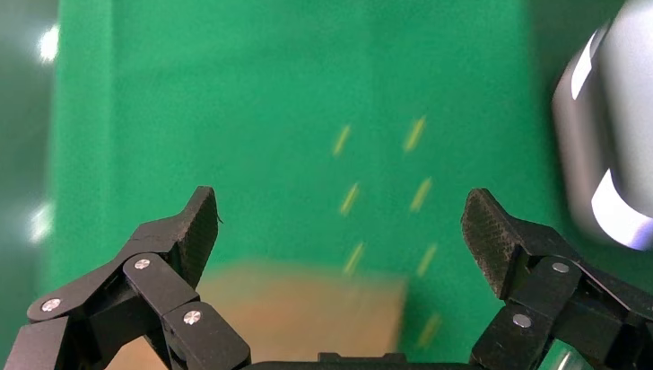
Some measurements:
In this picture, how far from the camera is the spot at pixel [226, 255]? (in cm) I'd say 42.0 centimeters.
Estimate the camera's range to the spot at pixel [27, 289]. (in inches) Roughly 17.7 inches from the viewpoint.
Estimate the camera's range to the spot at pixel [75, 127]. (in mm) Roughly 465 millimeters.
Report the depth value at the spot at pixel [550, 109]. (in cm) It's about 38.8 centimeters away.
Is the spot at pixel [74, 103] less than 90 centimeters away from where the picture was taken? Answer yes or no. Yes.
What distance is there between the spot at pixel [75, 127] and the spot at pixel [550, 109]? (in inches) About 21.0 inches.
